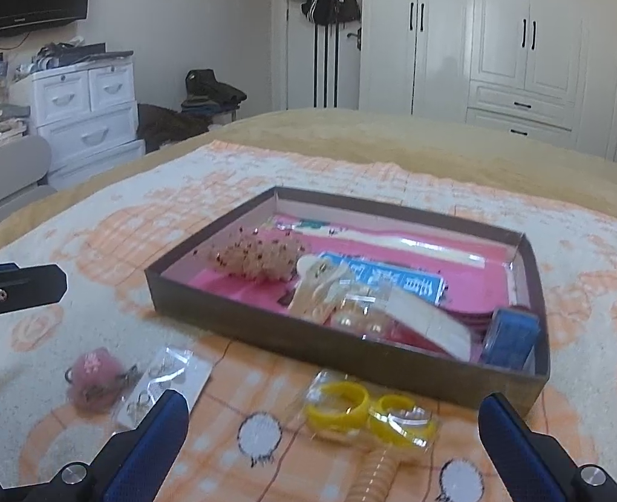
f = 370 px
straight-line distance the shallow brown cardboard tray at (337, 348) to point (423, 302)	7.4 cm
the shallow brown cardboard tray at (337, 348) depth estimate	22.2 cm
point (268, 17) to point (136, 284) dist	345.8 cm
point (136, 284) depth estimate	32.9 cm
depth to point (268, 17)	297.1 cm
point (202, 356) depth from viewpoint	24.3 cm
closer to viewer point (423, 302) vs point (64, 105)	Point (423, 302)
